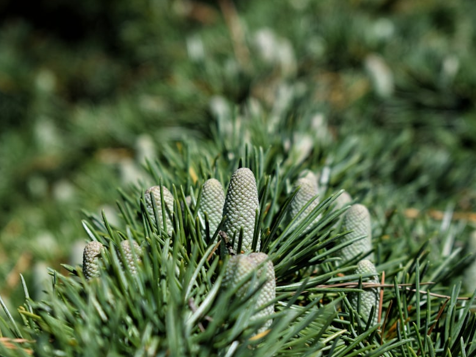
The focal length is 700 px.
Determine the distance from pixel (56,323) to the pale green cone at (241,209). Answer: 0.089 meters
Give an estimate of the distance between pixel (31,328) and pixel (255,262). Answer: 0.095 meters
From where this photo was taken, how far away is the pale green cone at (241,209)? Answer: 0.300 meters
